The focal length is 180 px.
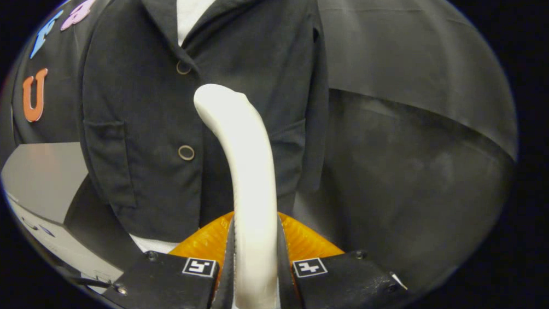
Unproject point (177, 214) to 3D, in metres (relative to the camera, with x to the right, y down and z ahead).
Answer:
(-0.158, 0.117, 0.245)

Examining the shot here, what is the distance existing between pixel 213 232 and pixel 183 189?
162 mm

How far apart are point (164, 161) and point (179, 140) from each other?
4.0 cm

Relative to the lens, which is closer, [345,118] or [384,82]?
[384,82]

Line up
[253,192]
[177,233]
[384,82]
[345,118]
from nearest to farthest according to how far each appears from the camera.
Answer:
[253,192]
[177,233]
[384,82]
[345,118]

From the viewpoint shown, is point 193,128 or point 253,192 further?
point 193,128

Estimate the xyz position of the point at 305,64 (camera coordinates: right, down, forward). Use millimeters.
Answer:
(52, -158, 235)

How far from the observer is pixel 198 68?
0.580 feet

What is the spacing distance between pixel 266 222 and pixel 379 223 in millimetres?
495

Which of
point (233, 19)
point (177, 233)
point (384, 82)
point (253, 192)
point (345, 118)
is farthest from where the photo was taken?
point (345, 118)

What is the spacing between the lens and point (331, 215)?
0.585 meters

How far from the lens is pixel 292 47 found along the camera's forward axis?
214mm

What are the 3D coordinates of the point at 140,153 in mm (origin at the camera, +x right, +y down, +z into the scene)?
(-183, 1, 191)

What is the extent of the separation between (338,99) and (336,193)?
347mm

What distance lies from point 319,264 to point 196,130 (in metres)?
0.210

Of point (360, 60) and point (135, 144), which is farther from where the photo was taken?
point (360, 60)

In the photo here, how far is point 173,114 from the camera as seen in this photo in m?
0.192

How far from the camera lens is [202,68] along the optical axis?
0.182 meters

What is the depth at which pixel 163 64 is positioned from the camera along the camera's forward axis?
162 millimetres

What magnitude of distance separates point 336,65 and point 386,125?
0.847ft

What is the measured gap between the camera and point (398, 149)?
370 millimetres

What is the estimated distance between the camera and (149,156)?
196 millimetres

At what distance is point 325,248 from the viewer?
0.088 meters
